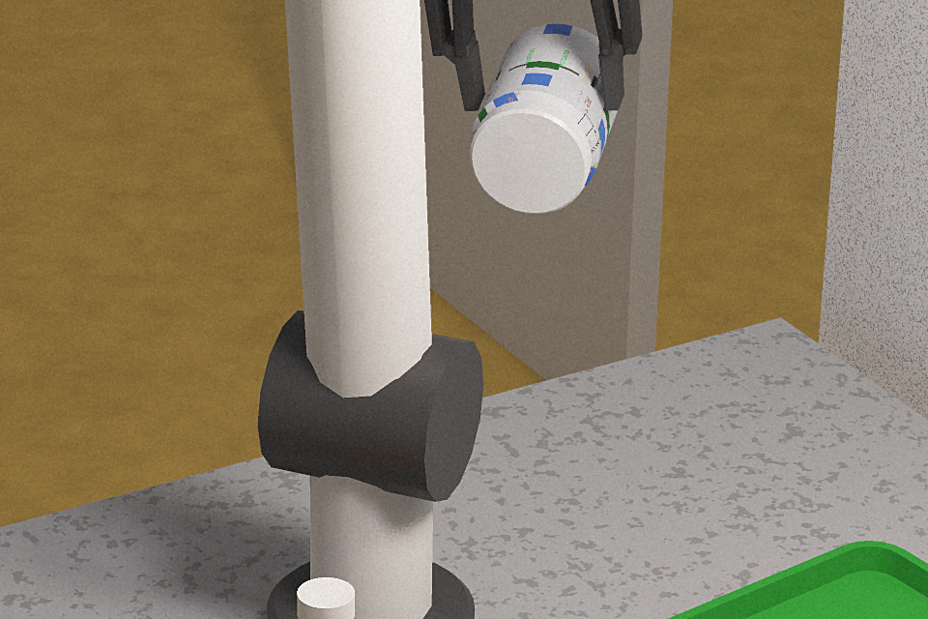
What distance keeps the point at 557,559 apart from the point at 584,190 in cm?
202.4

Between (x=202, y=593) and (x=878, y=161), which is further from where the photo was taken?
(x=878, y=161)

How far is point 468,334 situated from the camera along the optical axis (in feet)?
14.367

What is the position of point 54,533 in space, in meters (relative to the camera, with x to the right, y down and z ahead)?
(-0.263, 0.144, 2.080)

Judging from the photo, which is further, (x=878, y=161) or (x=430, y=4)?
(x=878, y=161)

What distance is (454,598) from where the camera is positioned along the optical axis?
1955mm

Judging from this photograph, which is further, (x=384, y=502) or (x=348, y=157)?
(x=384, y=502)

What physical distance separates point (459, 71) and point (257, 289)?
7.932ft

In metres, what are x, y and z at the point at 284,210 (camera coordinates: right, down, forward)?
(-0.261, -0.144, 4.713)

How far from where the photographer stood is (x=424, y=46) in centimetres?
434.8

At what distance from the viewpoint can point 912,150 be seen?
7.412ft

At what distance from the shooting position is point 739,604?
1991 mm

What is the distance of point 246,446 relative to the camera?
4.097 m

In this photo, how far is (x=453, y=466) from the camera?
1887mm

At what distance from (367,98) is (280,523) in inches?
17.52

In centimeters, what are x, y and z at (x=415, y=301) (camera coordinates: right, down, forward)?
(-2.7, -0.5, 182.1)

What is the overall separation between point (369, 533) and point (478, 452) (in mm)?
306

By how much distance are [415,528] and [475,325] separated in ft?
8.222

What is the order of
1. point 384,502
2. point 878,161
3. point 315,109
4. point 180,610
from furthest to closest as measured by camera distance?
1. point 878,161
2. point 180,610
3. point 384,502
4. point 315,109

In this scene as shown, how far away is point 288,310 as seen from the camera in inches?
174.42

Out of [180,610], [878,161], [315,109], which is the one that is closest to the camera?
[315,109]

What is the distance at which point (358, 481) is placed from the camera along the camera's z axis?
1872 mm

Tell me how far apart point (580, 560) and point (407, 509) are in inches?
8.26
